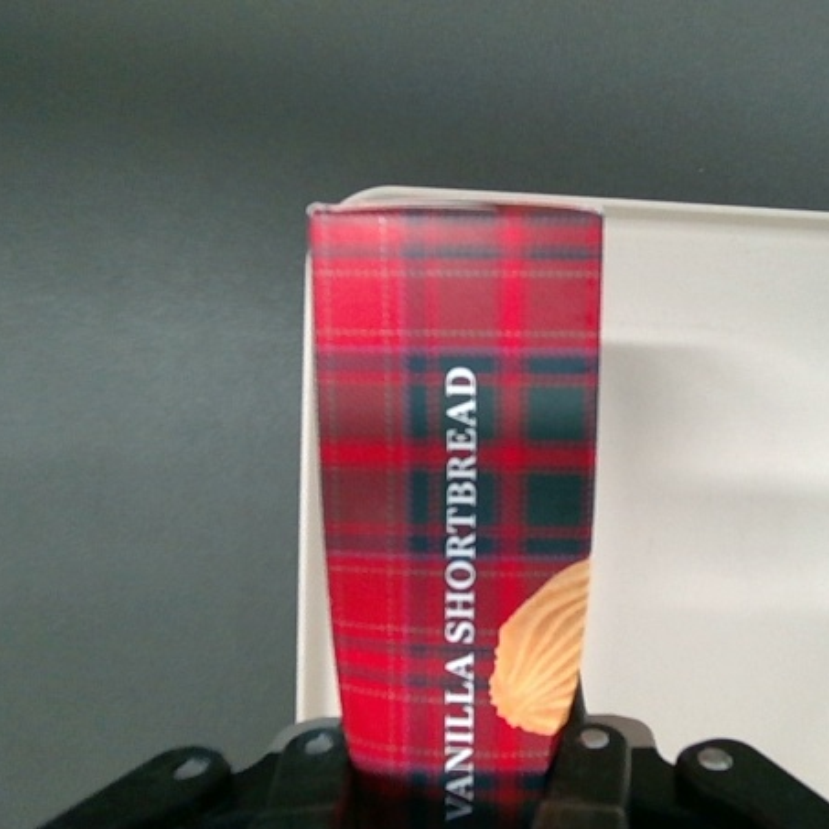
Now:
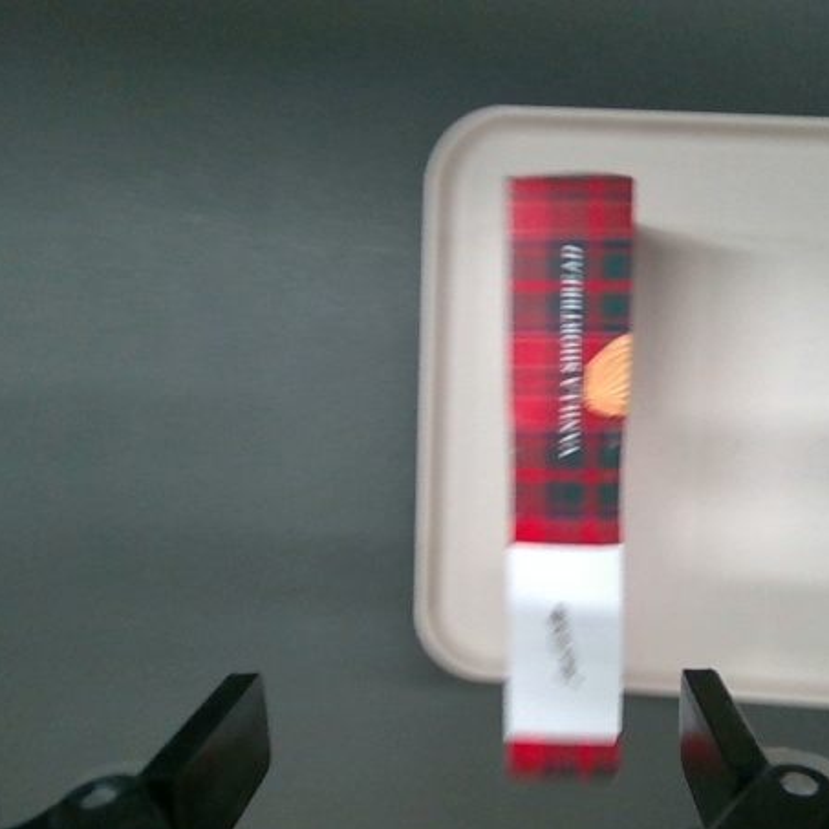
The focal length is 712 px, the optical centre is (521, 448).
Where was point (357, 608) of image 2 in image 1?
[230, 742]
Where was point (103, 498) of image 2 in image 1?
out of view
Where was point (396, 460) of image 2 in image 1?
[274, 568]
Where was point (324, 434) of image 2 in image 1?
[190, 541]
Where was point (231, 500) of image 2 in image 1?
[77, 621]
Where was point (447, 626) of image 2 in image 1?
hidden
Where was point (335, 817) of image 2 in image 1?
out of view
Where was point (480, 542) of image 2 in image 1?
hidden
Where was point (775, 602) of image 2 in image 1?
[698, 710]
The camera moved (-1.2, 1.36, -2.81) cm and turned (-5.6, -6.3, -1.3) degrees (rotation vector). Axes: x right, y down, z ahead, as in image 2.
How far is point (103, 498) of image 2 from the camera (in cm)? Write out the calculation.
In image 1: out of view, so can't triangulate
Estimated depth ≈ 35.9 cm
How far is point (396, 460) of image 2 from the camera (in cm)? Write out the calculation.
In image 1: (274, 568)
Lens distortion: small
Corrected for the turn = (274, 568) rotated by (5.6, 6.3, 1.3) degrees = (359, 490)
Shift in x = 359 − 396 = -37 px
Pixels from centre = 359 − 521 = -162 px
Depth = (focal length × move right − pixels from centre × move ahead) ÷ shift = (712 × (-1.2) − (-162) × (-2.81)) ÷ (-37) = (-854.4 − 455.22) ÷ (-37) = -1309.62 ÷ (-37) = 35.4 cm
